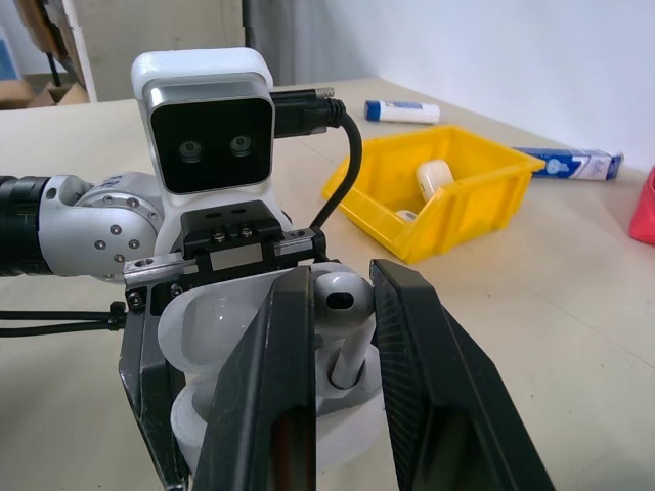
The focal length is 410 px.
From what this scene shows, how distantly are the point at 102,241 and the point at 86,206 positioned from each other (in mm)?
21

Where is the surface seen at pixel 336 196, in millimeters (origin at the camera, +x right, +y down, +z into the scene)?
(9, -26, 218)

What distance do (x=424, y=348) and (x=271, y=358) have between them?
0.95 inches

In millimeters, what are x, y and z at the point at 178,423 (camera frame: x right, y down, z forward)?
(-35, 44, 100)

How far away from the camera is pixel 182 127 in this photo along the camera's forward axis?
0.132 metres

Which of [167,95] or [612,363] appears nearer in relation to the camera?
[167,95]

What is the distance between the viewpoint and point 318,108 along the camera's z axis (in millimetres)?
161

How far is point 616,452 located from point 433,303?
235 millimetres

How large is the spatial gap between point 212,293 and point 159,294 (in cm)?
5.1

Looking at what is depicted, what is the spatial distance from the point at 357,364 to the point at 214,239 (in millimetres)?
72

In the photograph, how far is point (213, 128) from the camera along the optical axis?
136mm

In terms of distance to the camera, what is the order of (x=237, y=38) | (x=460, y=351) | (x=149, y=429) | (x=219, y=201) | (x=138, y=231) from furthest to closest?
1. (x=237, y=38)
2. (x=138, y=231)
3. (x=219, y=201)
4. (x=149, y=429)
5. (x=460, y=351)

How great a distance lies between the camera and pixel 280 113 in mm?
155

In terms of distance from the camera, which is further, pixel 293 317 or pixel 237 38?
pixel 237 38

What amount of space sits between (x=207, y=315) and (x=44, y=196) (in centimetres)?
16.8

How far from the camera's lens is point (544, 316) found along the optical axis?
1.035 feet

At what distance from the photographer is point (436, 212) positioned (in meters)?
0.330

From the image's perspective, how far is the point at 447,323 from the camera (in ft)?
0.229

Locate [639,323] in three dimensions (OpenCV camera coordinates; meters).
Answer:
(0.248, 0.061, 0.311)

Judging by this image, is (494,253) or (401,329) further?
(494,253)

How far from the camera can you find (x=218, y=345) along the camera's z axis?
10.3 cm

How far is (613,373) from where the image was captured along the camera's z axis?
0.271 metres

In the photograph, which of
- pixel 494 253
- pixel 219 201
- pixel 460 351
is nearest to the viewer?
pixel 460 351
